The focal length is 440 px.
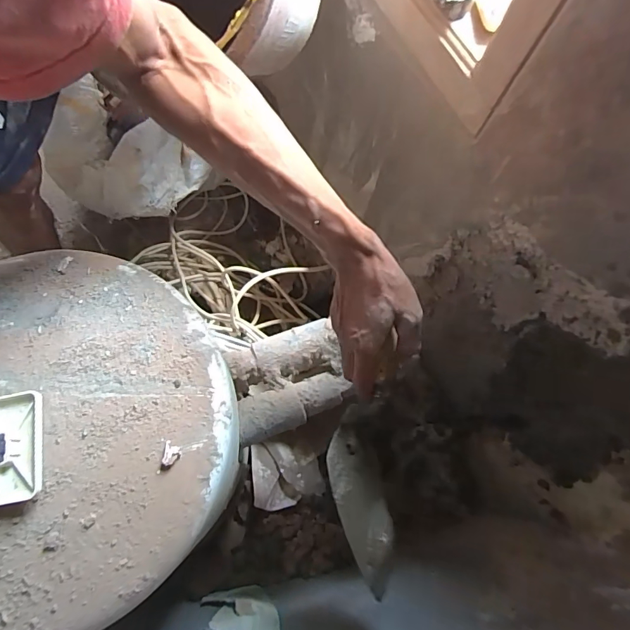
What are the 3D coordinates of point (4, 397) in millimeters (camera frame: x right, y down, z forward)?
(-247, 65, 325)

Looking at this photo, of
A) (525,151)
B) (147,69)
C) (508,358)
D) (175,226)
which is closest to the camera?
(147,69)

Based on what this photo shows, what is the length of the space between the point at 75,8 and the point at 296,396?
1.267ft

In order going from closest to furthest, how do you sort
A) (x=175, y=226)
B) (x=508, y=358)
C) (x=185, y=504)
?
1. (x=185, y=504)
2. (x=508, y=358)
3. (x=175, y=226)

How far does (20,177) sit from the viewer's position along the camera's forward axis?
490 mm

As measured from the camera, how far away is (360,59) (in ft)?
1.964

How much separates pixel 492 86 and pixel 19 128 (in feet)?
1.633

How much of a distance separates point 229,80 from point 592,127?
10.92 inches

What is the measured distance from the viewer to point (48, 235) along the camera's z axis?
63.2 cm

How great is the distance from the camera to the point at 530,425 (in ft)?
1.932

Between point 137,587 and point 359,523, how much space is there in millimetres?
184

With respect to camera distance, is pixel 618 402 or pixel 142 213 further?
pixel 142 213

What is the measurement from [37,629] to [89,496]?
95 millimetres

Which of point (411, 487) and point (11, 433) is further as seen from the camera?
point (411, 487)

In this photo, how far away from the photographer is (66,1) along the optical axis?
0.211 m

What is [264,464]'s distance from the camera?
0.708 meters

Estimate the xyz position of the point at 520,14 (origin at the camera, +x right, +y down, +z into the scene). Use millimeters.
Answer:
(164, -244, 364)

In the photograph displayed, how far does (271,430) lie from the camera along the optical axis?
48.2cm

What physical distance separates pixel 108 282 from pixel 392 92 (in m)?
0.426

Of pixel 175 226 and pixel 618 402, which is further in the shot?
pixel 175 226

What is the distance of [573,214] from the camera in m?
0.391

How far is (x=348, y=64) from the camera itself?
627 mm

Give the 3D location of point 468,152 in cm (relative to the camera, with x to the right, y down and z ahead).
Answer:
(16.3, -17.5, 48.2)
